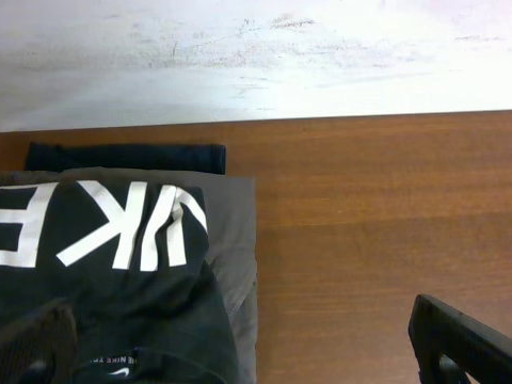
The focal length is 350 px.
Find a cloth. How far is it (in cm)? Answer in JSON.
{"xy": [200, 158], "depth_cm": 42.9}
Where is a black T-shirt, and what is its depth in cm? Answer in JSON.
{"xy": [93, 243], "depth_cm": 28.4}
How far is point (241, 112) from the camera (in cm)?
45.1
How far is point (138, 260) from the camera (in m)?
0.292
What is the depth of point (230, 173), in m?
0.446
